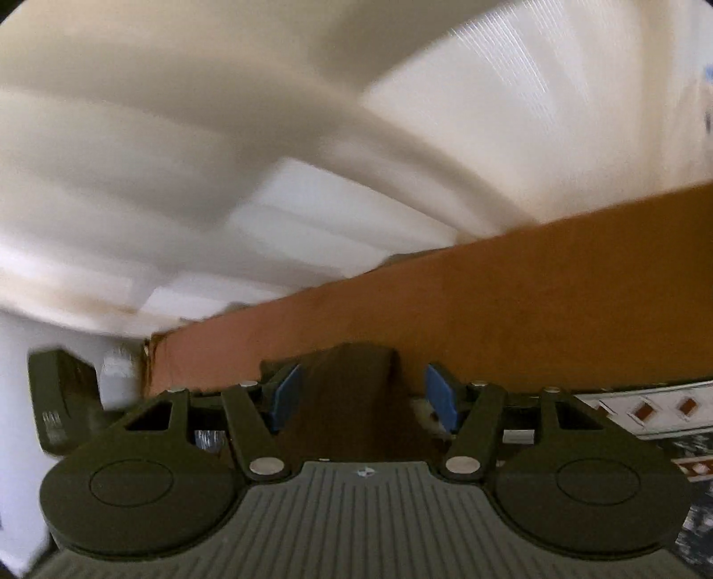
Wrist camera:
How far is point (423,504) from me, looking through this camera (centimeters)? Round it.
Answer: 5
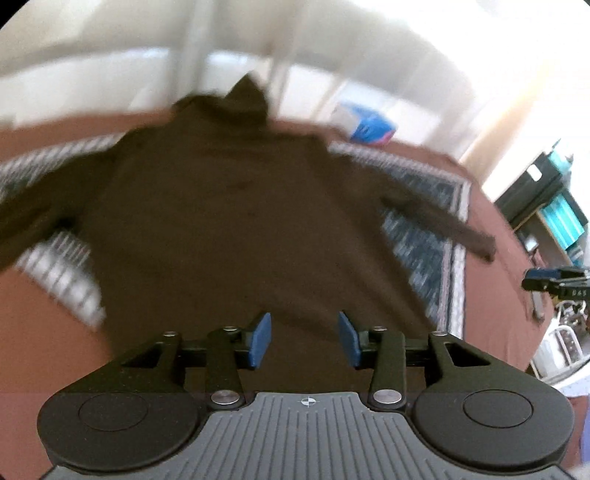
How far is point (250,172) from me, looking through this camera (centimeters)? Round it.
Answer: 38
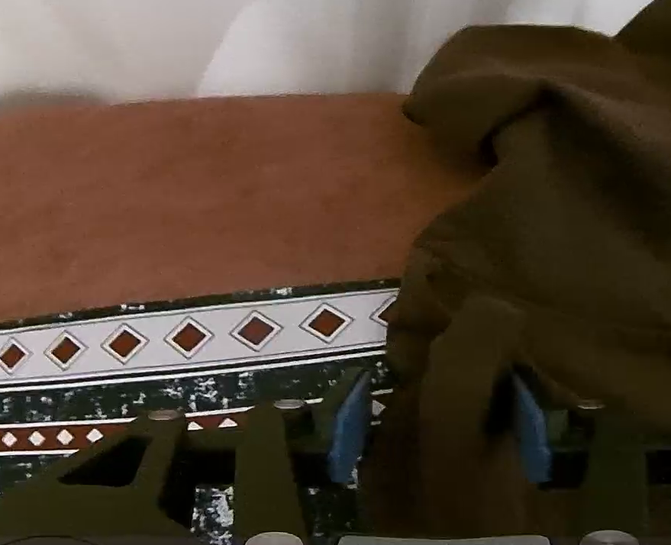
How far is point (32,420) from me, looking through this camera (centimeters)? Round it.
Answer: 17
